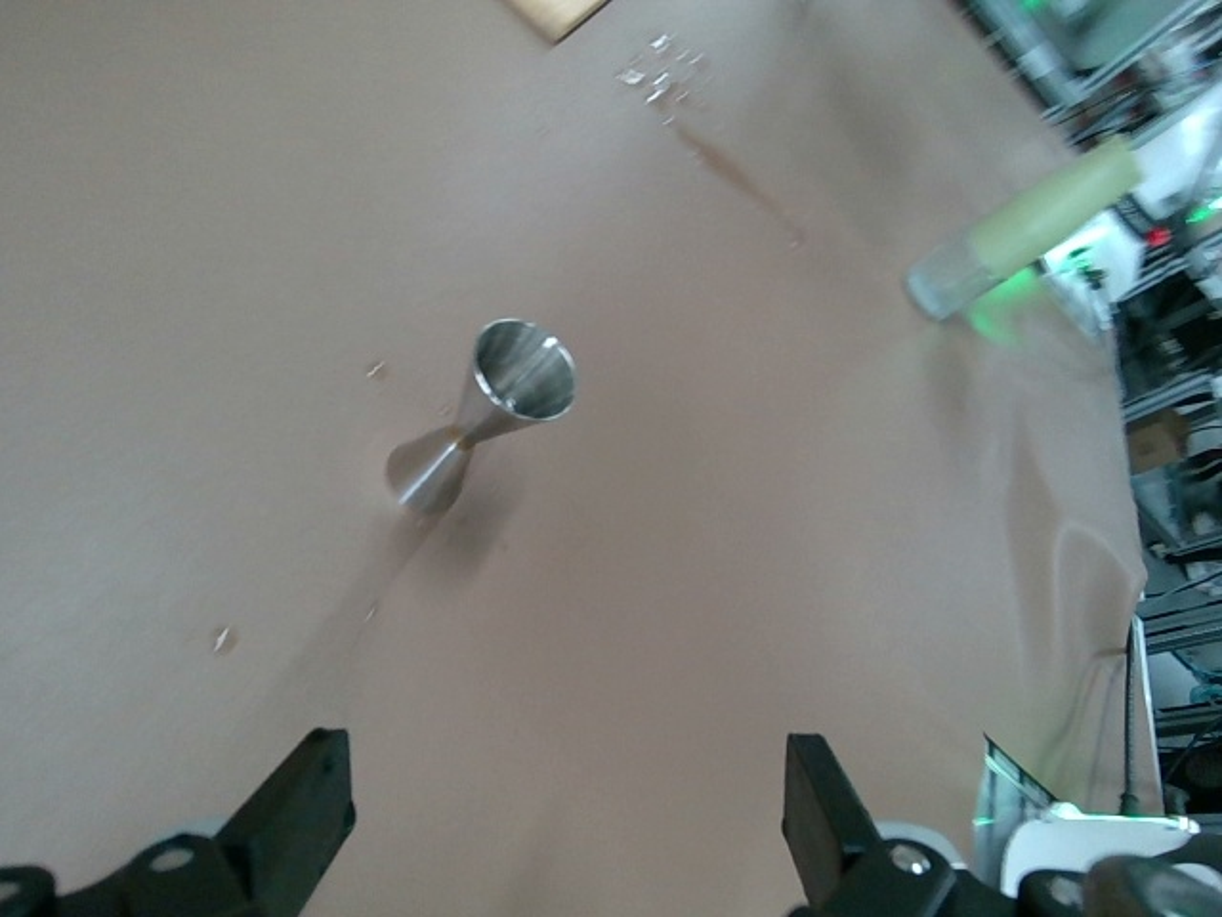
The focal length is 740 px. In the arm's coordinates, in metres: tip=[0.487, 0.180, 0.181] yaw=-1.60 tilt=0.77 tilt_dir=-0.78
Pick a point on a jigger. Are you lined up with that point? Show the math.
Jigger: at (520, 386)
Going straight down, the gripper lands at: (344, 786)
Error right in the picture ≈ 0.028 m
Error up in the picture ≈ 0.156 m
Picture right, in the arm's axes = (cos(yaw), sin(yaw)) = (cos(-1.60), sin(-1.60)) = (-0.029, -1.000)
Picture up, in the arm's axes = (-sin(yaw), cos(yaw)) = (1.000, -0.029)
Move = error right × picture right + error up × picture up = 0.028 × (-0.029, -1.000) + 0.156 × (1.000, -0.029) = (0.155, -0.033) m
Goal = tip + move = (0.487, 0.180) + (0.155, -0.033) = (0.642, 0.147) m
Length of the move = √(0.155² + (-0.033)²) = 0.158 m
Lined up (within 0.02 m)? 0.158 ≥ 0.02, so no
